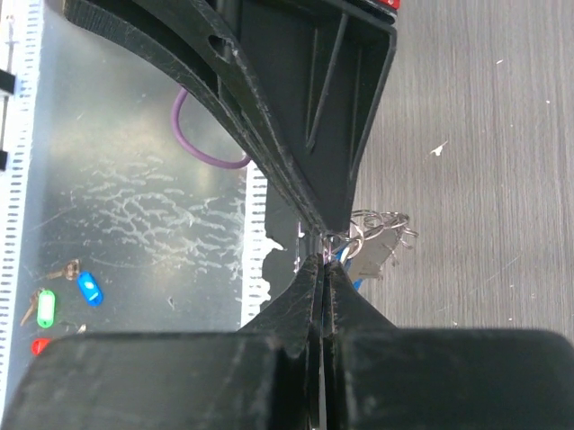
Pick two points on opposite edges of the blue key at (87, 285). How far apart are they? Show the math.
Actual size: about 5.0 cm
Endpoints: (80, 272), (98, 305)
Apparent size = sqrt((98 - 80)^2 + (305 - 272)^2) = 38 px
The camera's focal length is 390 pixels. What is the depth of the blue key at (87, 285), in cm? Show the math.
Depth = focal length * actual size / apparent size = 390 * 5.0 / 38 = 51.3 cm
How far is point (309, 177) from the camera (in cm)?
14.0
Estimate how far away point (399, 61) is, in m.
0.46
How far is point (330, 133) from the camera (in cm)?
14.5
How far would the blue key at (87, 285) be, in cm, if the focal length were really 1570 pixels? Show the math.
Depth = focal length * actual size / apparent size = 1570 * 5.0 / 38 = 206.6 cm
